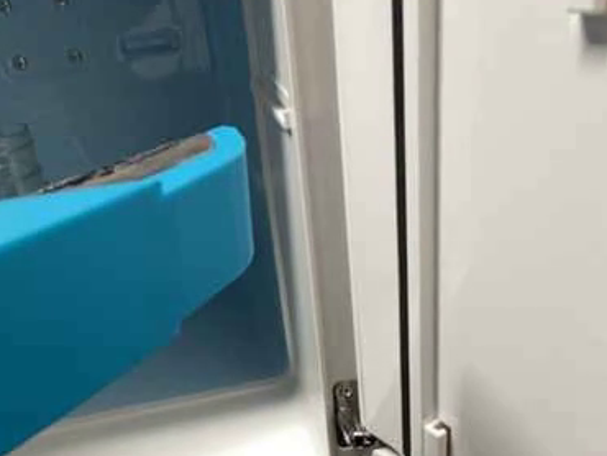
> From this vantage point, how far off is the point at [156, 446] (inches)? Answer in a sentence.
Seen from the camera, the point at [156, 446] lies at a depth of 13.2 inches.
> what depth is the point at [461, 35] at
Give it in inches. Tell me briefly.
The depth of the point at [461, 35] is 7.6 inches.
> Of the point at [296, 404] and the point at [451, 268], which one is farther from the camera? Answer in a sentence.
For the point at [451, 268] versus the point at [296, 404], the deeper object is the point at [296, 404].
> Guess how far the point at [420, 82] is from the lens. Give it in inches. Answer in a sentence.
Relative to the camera, the point at [420, 82] sits at a depth of 8.0 inches.
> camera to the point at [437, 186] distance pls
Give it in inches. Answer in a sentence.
The point at [437, 186] has a depth from the camera of 8.5 inches.
